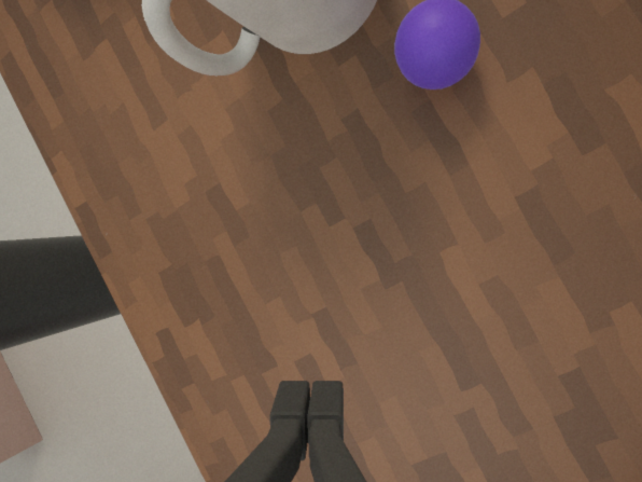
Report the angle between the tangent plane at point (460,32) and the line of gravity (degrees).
55 degrees.
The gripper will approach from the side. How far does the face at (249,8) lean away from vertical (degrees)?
2 degrees.
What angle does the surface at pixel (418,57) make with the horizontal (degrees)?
38 degrees.
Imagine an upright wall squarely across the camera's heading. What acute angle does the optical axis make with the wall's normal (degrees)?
72 degrees.
